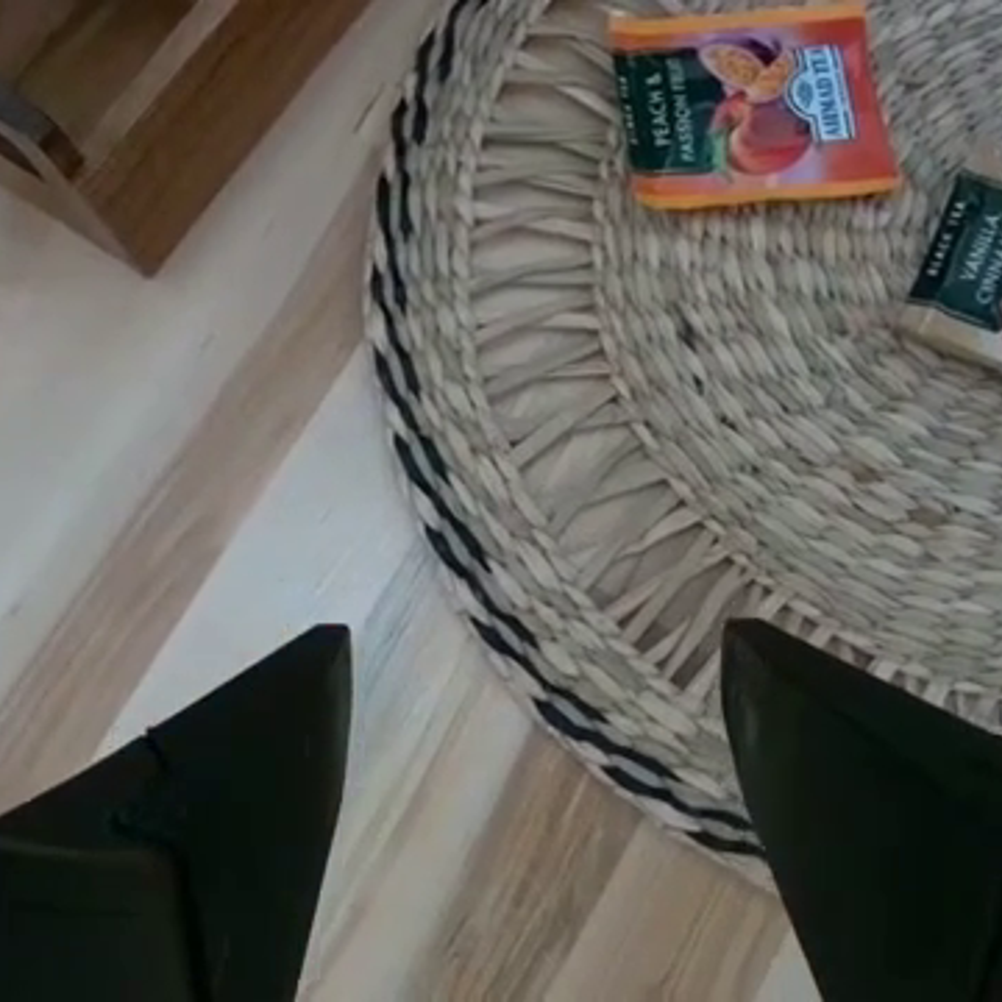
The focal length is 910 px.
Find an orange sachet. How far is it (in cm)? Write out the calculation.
Pixel: (752, 123)
Edge pixels: (624, 114), (874, 95)
Size in the image = √((874 − 624)² + (114 − 95)²) = 251 px
Real size ≈ 7.2 cm
Depth = focal length × real size ÷ size in the image = 910 × 7.2 ÷ 251 = 26.1 cm
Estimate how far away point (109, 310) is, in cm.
26.3
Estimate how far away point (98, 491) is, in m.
0.251
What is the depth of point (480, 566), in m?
0.239
